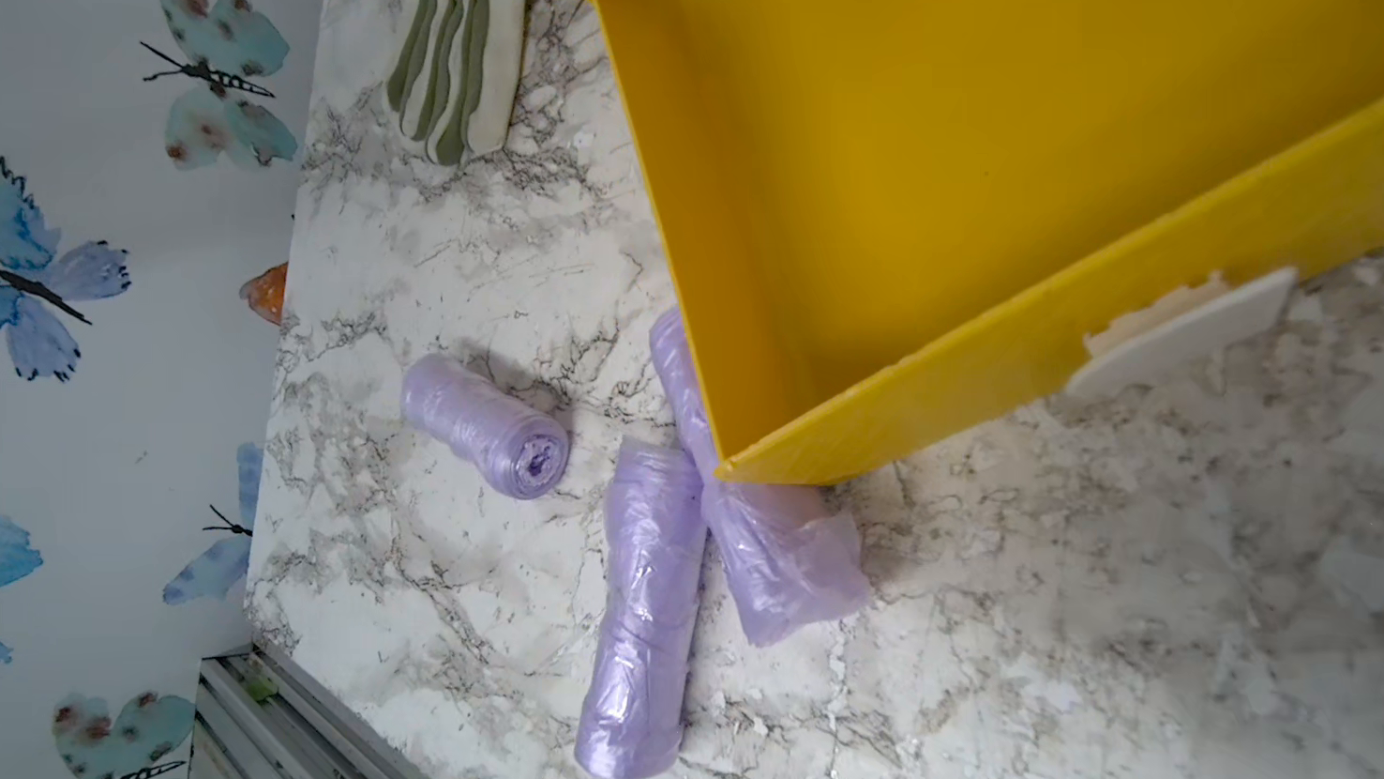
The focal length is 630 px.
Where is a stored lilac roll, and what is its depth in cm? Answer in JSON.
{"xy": [514, 442], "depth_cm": 25.9}
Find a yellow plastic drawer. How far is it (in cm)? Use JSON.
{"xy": [983, 141], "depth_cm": 17.8}
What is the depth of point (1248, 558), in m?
0.14
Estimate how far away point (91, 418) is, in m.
0.48
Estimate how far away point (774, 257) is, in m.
0.21
